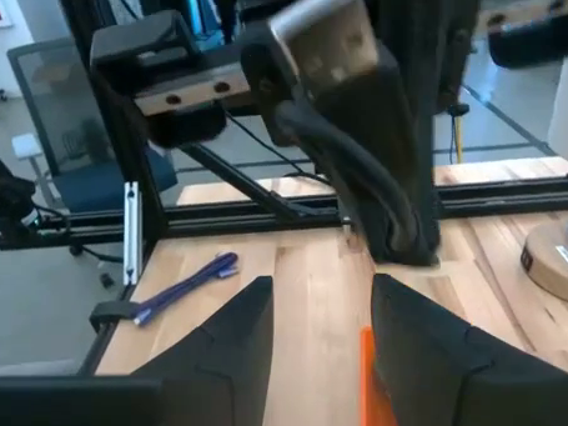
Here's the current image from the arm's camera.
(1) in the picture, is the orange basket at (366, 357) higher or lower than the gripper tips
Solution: In the picture, the orange basket at (366, 357) appears lower than the gripper tips.
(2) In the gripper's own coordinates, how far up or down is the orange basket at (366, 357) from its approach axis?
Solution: The up/down offset of the orange basket at (366, 357) from the tool axis, in the tool frame, is 191 mm down.
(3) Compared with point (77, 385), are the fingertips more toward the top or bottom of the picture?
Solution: The fingertips are nearer the top of the picture than point (77, 385).
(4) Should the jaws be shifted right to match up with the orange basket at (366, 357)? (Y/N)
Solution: Y
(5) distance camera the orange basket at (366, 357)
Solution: The orange basket at (366, 357) lies at roughly 371 mm from the camera.
